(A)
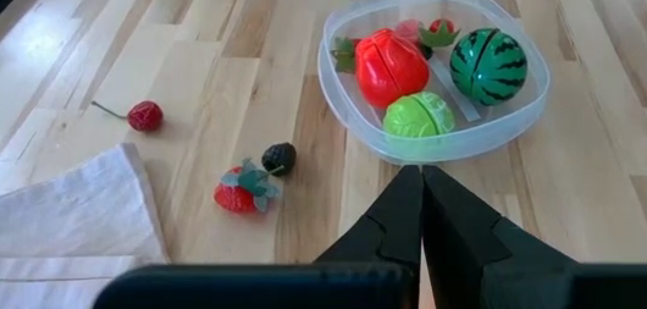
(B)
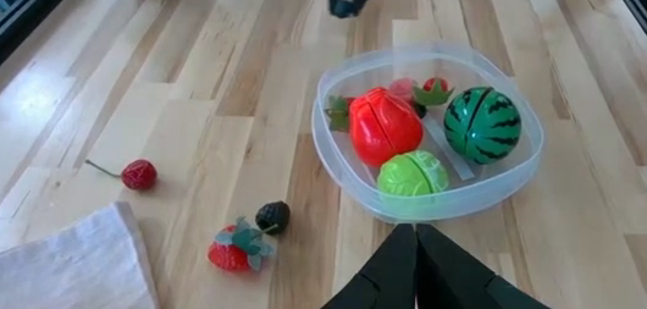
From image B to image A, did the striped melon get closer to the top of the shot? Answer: yes
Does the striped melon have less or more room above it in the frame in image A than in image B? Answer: less
